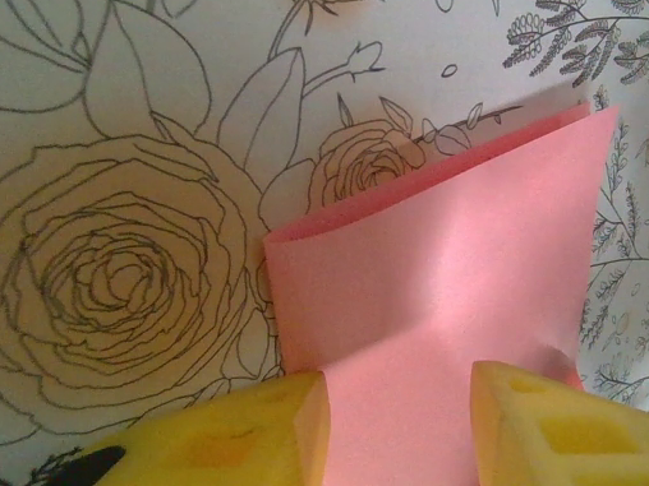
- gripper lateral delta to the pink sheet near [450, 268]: 1 centimetre right
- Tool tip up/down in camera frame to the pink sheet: Up
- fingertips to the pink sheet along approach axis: 2 centimetres
